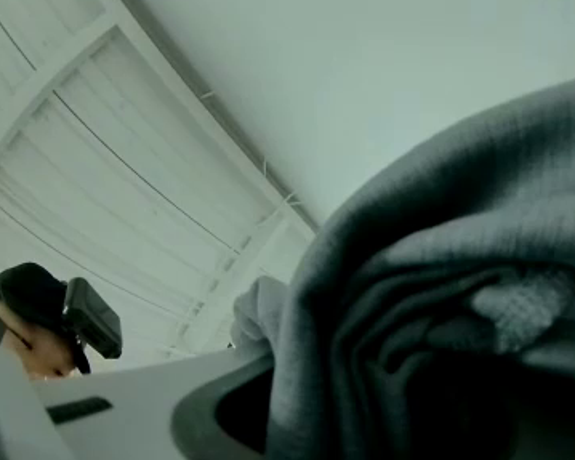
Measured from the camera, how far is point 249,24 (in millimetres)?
735

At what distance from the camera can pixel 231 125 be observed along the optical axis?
5.036 feet

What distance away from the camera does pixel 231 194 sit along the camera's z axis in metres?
1.78

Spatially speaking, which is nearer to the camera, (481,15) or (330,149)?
(481,15)

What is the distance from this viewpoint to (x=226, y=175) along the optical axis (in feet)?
5.63

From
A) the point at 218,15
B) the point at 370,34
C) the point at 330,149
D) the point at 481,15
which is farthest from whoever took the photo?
the point at 330,149

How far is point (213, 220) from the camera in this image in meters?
1.76

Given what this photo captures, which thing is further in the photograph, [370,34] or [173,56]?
[173,56]

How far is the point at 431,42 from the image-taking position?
426mm

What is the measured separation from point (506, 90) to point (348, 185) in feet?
3.05

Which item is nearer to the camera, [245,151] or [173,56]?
[173,56]

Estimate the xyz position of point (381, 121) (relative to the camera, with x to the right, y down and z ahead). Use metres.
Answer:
(0.324, -0.392, 0.763)

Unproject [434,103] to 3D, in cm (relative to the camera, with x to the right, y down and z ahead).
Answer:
(41.7, -37.8, 56.6)

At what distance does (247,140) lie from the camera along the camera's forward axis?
158.1 centimetres

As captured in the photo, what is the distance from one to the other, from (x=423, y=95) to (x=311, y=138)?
2.053 feet

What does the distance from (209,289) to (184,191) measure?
0.77m

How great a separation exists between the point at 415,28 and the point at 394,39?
0.227ft

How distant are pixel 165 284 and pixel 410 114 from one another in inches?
70.26

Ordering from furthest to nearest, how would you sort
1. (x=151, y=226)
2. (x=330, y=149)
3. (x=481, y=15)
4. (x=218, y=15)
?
(x=151, y=226) → (x=330, y=149) → (x=218, y=15) → (x=481, y=15)

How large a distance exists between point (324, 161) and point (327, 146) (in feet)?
0.41

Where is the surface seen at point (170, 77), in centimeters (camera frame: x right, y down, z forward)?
(-66.5, -79.5, 116.2)

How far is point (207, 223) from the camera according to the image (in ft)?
5.73

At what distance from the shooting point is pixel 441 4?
33.3cm
